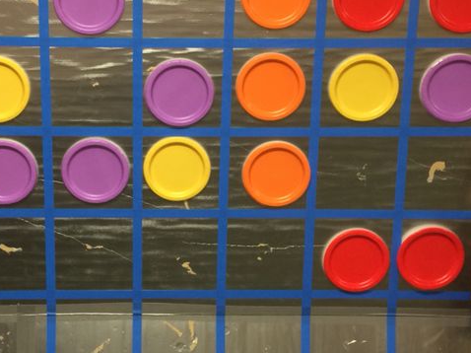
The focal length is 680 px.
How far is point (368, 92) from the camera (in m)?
1.925
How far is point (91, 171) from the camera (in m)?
1.954
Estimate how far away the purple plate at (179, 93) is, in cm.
191.6
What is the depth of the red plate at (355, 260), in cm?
201.6
